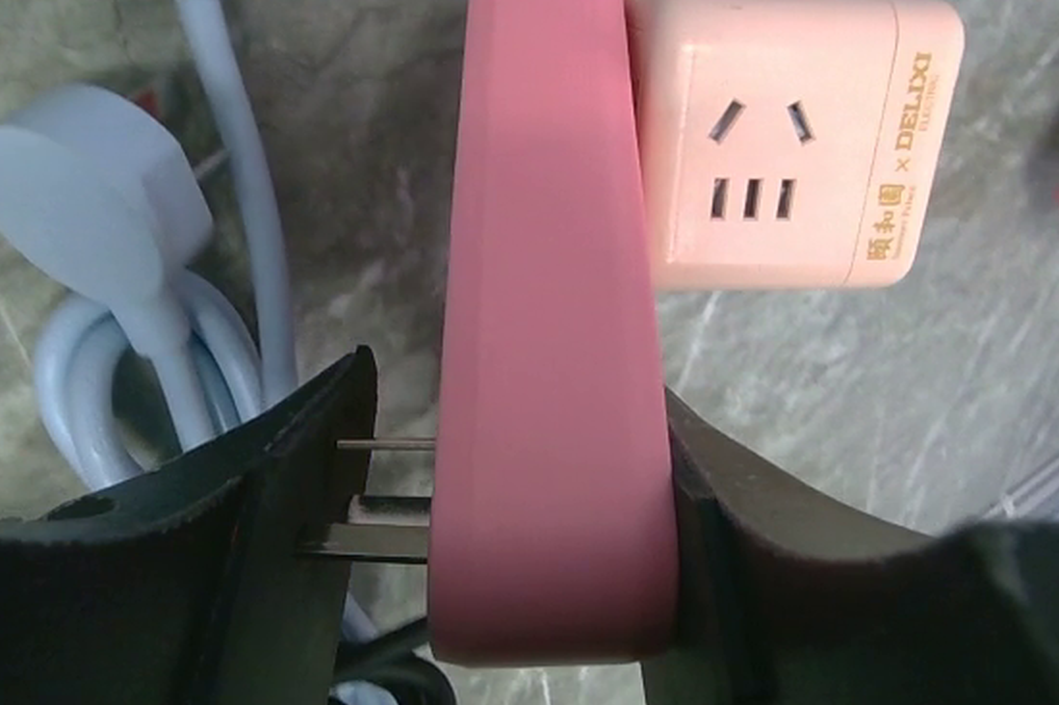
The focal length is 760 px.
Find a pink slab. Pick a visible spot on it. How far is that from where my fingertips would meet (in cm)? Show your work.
Where the fingertips would meet: at (494, 374), depth ≈ 14.9 cm
Pink slab: at (551, 528), depth ≈ 9.1 cm
Ahead = object depth - fingertip depth = 9.1 - 14.9 = -5.8 cm
Right of the fingertips ≈ 0.9 cm
Down from the fingertips ≈ 1.2 cm
Distance = √(ahead² + right² + down²) = √((-5.8)² + 0.9² + 1.2²) = 6.0 cm
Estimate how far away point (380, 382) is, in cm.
20.6
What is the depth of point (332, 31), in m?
0.17
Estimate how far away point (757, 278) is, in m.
0.14
